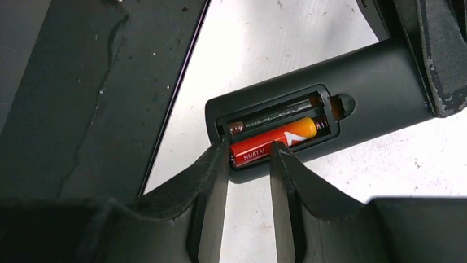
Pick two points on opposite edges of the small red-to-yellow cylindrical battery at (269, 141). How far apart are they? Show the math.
Physical size ≈ 4.2 cm
Edge pixels: (233, 156), (315, 124)
Size in the image = √((315 − 233)² + (156 − 124)²) = 88 px
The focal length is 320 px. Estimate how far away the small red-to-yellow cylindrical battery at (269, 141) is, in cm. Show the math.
Depth = focal length × physical size / size in the image = 320 × 4.2 / 88 = 15.3 cm
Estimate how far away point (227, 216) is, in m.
0.316
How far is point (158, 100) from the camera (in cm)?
30.7
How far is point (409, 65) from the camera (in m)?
0.157
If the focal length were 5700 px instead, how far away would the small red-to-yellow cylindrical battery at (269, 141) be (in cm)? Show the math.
Depth = focal length × physical size / size in the image = 5700 × 4.2 / 88 = 272.0 cm
